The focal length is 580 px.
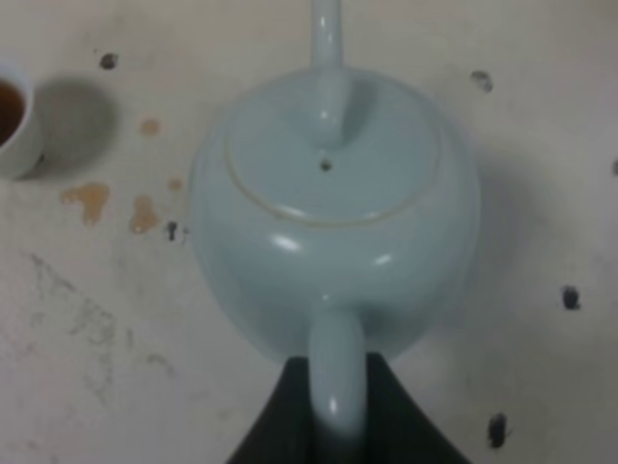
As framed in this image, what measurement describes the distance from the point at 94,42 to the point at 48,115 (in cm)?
4.6

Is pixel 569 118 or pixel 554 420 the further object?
pixel 569 118

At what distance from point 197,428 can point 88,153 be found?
0.139 m

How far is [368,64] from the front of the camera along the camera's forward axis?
287 millimetres

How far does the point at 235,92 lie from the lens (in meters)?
0.288

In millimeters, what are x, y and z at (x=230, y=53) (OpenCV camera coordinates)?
(-40, -91, 296)

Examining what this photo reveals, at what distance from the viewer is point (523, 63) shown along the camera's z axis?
0.284 meters

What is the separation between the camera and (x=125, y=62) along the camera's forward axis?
0.298m

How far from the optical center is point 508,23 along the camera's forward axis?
0.292 meters

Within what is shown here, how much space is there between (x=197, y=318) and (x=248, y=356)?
28 millimetres

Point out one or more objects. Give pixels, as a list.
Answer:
- teapot (333, 222)

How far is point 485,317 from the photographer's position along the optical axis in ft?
0.789

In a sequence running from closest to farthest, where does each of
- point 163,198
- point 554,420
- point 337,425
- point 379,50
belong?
1. point 337,425
2. point 554,420
3. point 163,198
4. point 379,50

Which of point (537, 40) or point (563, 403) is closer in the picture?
point (563, 403)

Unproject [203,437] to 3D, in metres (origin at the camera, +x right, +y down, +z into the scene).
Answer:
(-0.042, 0.080, 0.232)

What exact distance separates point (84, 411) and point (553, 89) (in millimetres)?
252

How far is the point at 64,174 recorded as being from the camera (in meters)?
0.277

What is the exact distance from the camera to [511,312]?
24.0cm
